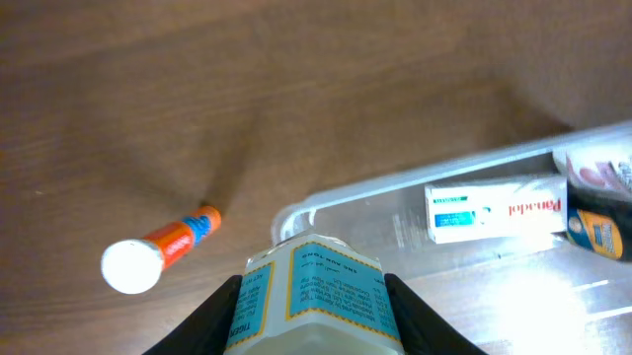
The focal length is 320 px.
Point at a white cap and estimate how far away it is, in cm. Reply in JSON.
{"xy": [132, 256], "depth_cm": 19.5}
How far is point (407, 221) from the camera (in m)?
0.325
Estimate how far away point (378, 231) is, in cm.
32.7
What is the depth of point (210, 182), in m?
0.329
